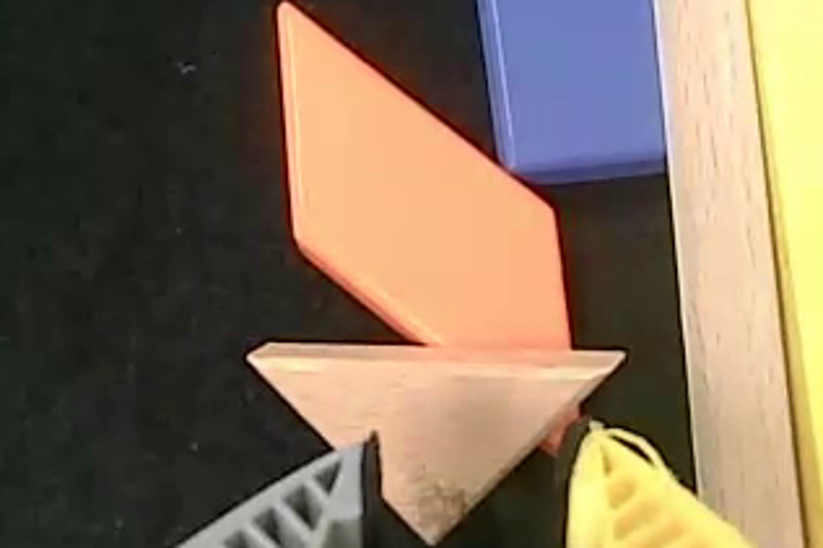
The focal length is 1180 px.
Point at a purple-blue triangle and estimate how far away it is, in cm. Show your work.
Position in the image: (567, 40)
Opposite edges: (482, 26), (649, 5)
Span in the image = √((649 − 482)² + (26 − 5)²) = 168 px
Physical span ≈ 2.4 cm
Distance from the camera = focal length × physical span ÷ span in the image = 1180 × 2.4 ÷ 168 = 16.9 cm
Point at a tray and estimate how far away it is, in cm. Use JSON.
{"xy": [702, 209], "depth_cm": 15.6}
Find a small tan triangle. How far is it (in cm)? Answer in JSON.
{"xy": [437, 416], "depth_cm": 14.7}
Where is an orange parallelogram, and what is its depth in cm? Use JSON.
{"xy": [416, 196], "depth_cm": 15.8}
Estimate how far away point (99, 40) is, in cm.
17.1
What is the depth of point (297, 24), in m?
0.164
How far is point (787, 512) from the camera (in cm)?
14.8
